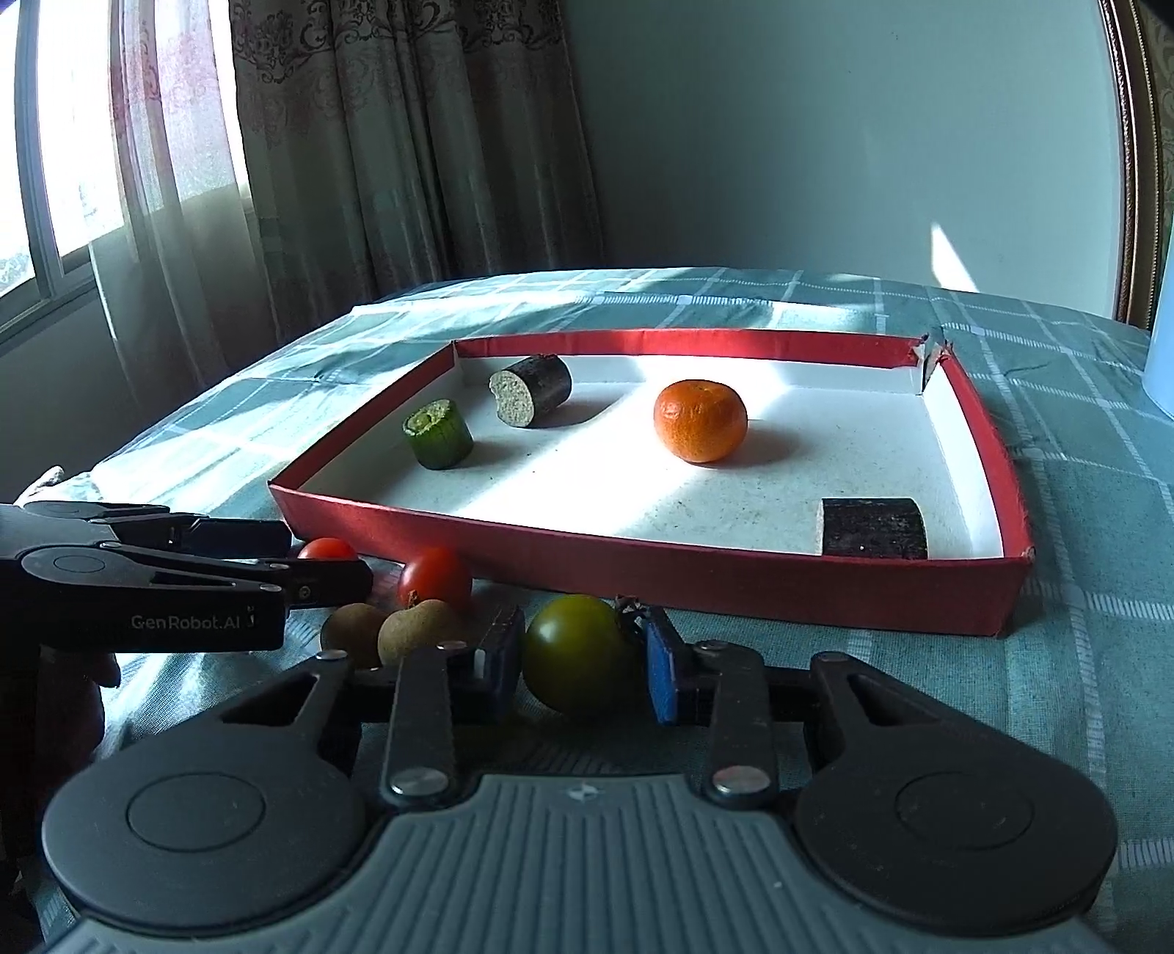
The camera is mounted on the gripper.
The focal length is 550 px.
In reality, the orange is 43 millimetres wide.
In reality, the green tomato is 26 millimetres wide.
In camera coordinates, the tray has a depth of 243 millimetres.
